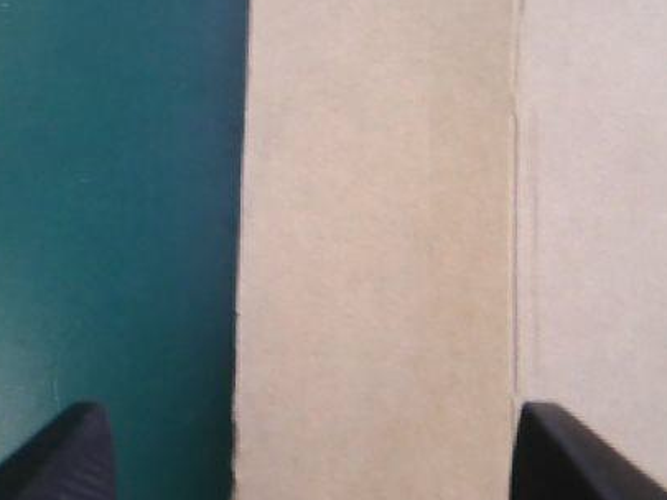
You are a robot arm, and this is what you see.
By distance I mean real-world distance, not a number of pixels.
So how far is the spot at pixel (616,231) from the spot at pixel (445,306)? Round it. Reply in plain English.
0.07 metres

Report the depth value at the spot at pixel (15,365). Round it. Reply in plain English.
0.26 metres, roughly.

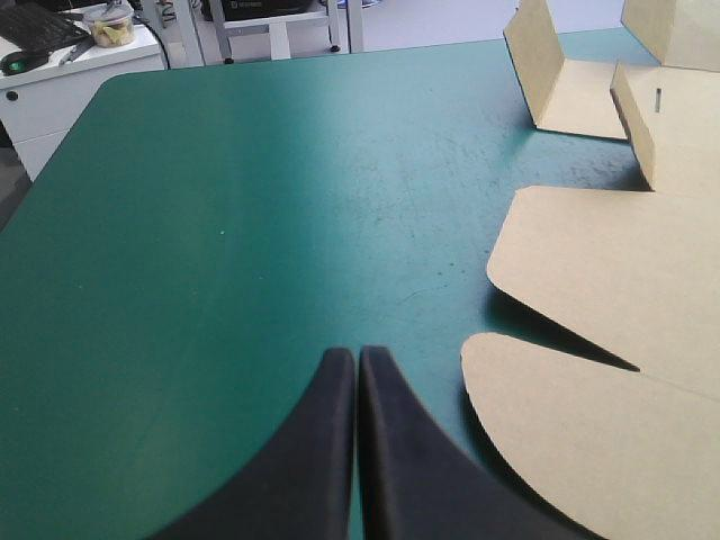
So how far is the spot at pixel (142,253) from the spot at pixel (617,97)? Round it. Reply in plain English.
0.39 metres

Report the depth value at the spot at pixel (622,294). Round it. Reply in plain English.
0.37 metres, roughly.

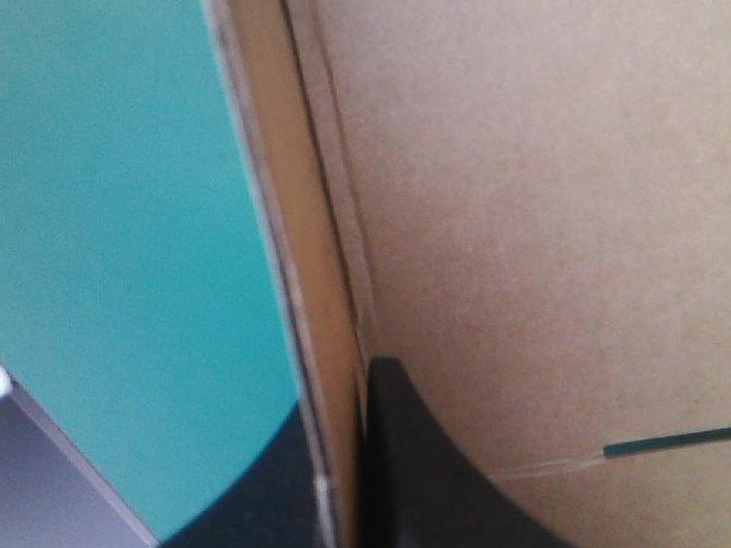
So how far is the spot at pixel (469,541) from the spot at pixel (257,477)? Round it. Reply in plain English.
0.03 metres

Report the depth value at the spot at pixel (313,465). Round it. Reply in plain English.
0.08 metres, roughly.

